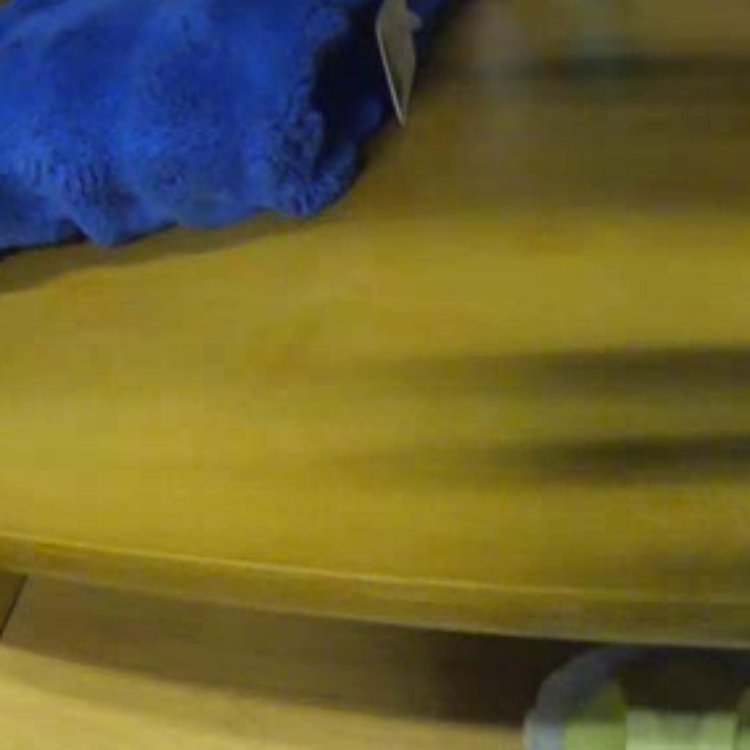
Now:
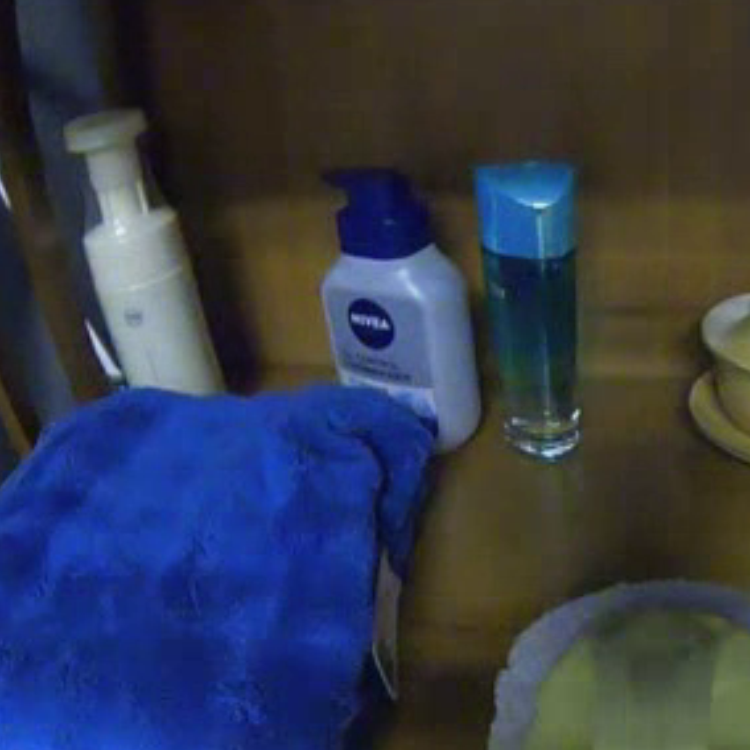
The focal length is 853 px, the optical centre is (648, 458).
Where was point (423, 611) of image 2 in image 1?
[449, 81]
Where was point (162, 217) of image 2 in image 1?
out of view
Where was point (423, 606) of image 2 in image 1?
[450, 78]
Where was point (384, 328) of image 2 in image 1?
out of view
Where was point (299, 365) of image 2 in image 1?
out of view
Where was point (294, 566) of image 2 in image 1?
out of view
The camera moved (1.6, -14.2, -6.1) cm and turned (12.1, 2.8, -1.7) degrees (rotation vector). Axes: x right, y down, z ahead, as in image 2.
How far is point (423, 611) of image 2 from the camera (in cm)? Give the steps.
Match in image 1: (449, 81)
Lens distortion: too large to triangulate
Estimated depth ≈ 29.8 cm
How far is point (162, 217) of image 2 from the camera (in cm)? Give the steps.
Match in image 1: out of view, so can't triangulate
Estimated depth ≈ 32.7 cm
